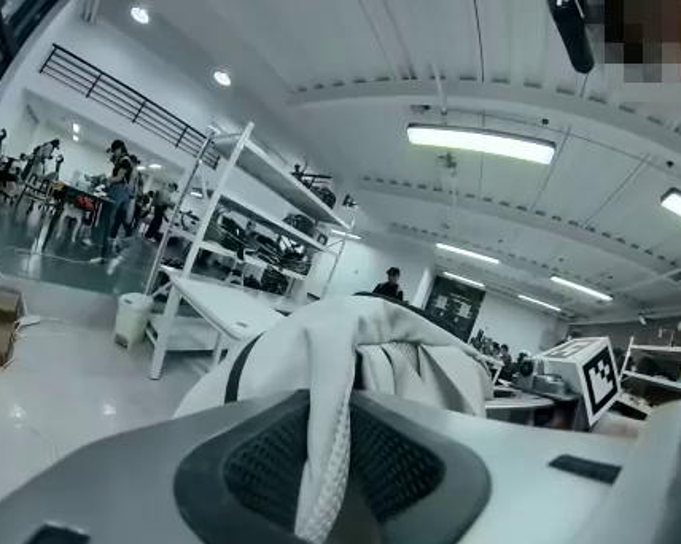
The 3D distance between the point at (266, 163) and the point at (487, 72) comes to 6.2 feet.
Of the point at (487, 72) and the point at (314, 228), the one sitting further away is the point at (314, 228).
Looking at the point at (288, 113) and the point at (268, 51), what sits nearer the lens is the point at (268, 51).
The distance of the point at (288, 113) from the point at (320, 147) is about 2.3 feet.
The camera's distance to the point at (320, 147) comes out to 10.1 feet.
